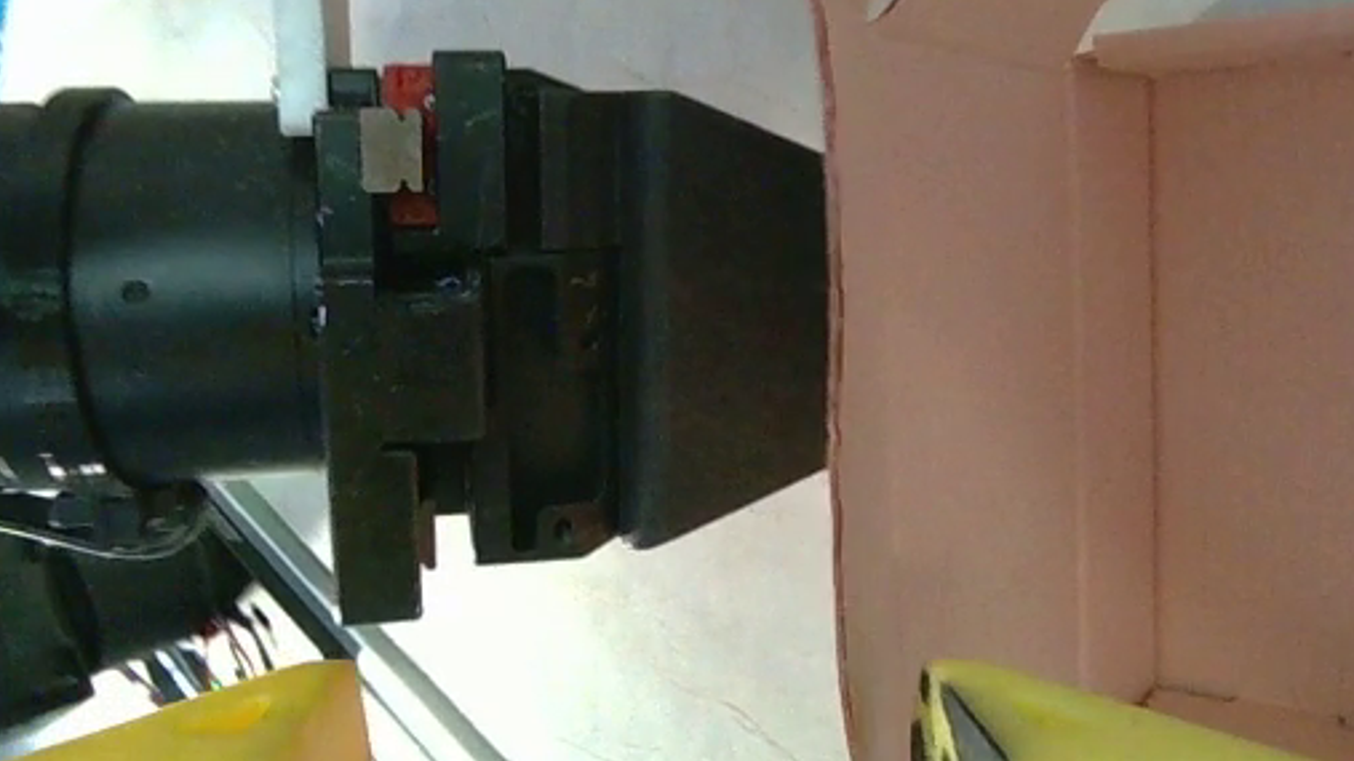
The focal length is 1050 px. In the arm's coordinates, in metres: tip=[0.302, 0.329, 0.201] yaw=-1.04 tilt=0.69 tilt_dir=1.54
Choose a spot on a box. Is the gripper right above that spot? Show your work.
Box: at (1157, 399)
Spot straight below the gripper: (1096, 393)
Error right in the picture: about 0.013 m
Error up in the picture: about -0.001 m
Picture right, in the arm's axes = (cos(yaw), sin(yaw)) = (cos(-1.04), sin(-1.04)) = (0.506, -0.862)
Picture up, in the arm's axes = (-sin(yaw), cos(yaw)) = (0.862, 0.506)
Move = error right * picture right + error up * picture up = 0.013 * (0.506, -0.862) + (-0.001) * (0.862, 0.506) = (0.006, -0.012) m
Goal = tip + move = (0.302, 0.329) + (0.006, -0.012) = (0.308, 0.317) m
Distance to move = sqrt(0.006^2 + (-0.012)^2) = 0.013 m
Lined up (within 0.02 m)? 0.013 < 0.02, so yes
